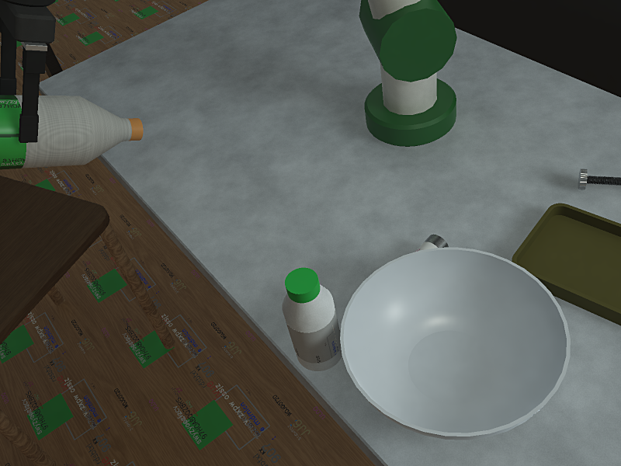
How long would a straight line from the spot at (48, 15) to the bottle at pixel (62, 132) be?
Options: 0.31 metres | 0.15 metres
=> 0.15 metres
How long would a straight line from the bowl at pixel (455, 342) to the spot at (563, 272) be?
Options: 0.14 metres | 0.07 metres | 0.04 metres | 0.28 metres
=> 0.14 metres
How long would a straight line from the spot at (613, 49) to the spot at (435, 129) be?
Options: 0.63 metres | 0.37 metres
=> 0.37 metres
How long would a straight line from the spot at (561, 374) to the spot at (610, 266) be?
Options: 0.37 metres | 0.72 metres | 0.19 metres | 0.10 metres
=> 0.19 metres
